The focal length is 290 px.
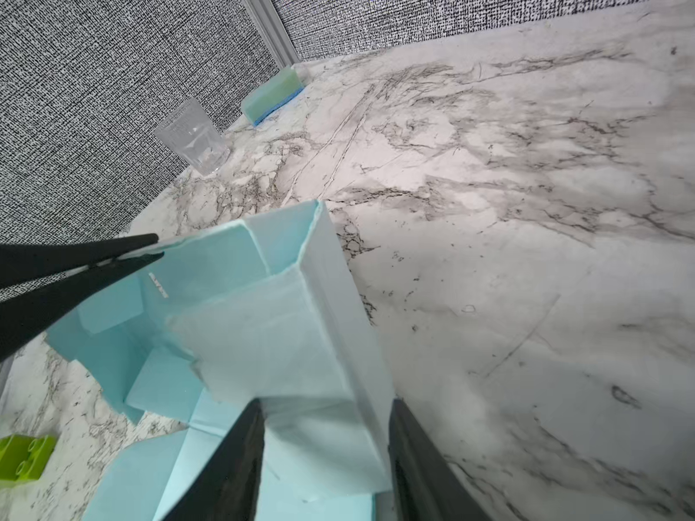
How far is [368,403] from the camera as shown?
9.5 centimetres

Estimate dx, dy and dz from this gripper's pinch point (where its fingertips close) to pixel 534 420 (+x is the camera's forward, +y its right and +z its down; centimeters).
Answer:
(3.4, 8.5, 1.5)

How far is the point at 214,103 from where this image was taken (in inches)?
24.10

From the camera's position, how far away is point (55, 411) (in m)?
0.288

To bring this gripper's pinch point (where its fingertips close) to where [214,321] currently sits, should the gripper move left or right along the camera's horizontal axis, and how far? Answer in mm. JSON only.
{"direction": "left", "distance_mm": 30}

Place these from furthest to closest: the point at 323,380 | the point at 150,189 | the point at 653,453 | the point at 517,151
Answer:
the point at 150,189, the point at 517,151, the point at 653,453, the point at 323,380

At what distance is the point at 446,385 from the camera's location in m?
0.150

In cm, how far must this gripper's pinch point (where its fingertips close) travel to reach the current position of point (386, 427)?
2.6

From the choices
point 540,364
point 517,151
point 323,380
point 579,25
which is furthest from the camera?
point 579,25

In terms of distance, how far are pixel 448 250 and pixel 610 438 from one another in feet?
0.348

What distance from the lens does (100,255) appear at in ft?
0.377

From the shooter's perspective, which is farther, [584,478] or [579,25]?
[579,25]

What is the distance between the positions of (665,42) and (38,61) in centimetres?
77.1

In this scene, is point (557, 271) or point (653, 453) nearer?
point (653, 453)

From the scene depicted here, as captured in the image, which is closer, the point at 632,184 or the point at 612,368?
the point at 612,368

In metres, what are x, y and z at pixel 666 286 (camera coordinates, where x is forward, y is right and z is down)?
(0.136, 0.136, 0.010)

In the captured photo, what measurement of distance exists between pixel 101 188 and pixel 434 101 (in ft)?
2.038

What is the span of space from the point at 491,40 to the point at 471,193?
20.7 cm

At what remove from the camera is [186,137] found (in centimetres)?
43.0

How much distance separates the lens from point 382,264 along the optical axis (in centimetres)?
20.9

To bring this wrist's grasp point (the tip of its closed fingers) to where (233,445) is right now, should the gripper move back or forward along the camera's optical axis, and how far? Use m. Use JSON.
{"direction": "back", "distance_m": 0.023}

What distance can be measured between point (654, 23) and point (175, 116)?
0.544 meters

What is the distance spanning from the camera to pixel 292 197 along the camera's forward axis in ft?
1.031

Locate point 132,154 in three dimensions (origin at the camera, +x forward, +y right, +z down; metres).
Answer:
(0.549, -0.433, -0.200)

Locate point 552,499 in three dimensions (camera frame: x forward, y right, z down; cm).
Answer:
(11.6, 7.4, 8.2)

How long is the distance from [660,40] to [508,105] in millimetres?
93

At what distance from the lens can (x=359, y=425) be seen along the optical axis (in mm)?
96
